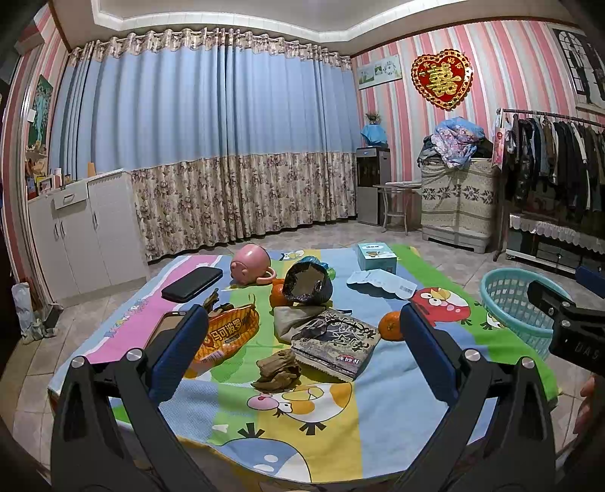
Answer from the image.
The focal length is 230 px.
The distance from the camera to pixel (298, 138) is 269.5 cm.
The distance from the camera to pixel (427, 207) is 211.9 cm.
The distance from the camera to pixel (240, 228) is 255.3 cm.
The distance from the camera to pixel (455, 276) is 138.9 cm.
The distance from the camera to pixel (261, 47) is 211.9 cm.
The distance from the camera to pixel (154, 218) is 197.9 cm.
